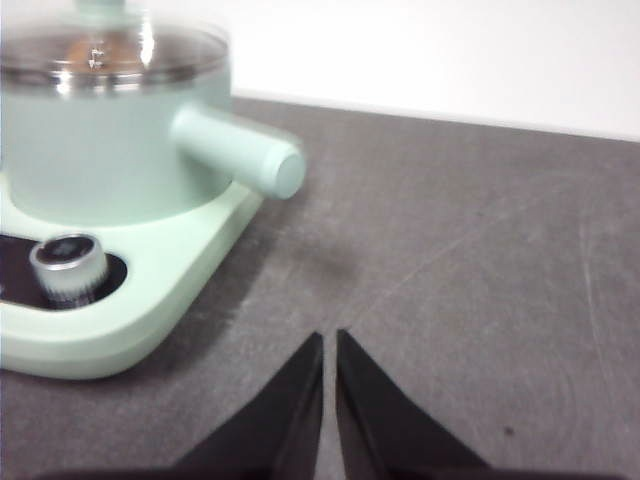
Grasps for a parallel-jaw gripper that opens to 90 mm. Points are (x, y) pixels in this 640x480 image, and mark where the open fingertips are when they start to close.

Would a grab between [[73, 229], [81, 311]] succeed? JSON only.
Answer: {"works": false, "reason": "blocked"}

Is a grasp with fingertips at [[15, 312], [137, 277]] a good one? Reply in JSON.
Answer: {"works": false, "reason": "slips"}

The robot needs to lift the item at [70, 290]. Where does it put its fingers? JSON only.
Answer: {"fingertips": [[12, 289], [129, 259]]}

